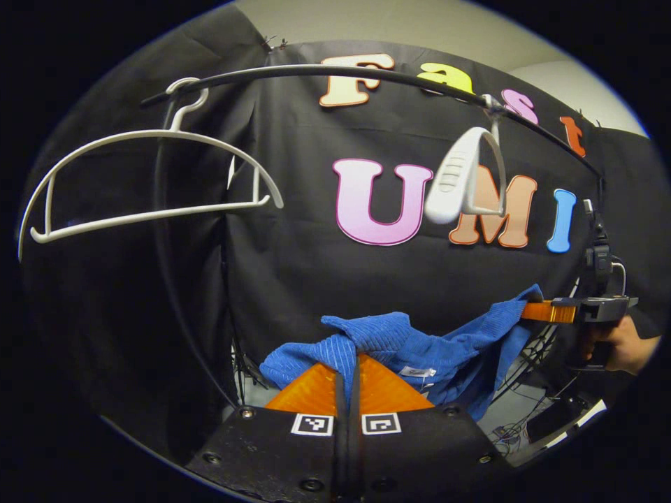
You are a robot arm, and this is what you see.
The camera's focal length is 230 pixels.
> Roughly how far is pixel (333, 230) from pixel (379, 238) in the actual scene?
Just about 0.14m.
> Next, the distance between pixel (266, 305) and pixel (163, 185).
Straight line: 0.62m.
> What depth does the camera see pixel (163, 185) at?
That's 0.17m.
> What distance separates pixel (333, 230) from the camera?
Around 0.67m.
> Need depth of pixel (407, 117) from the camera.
Approximately 0.56m.
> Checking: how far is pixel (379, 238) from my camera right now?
Close to 0.66m.
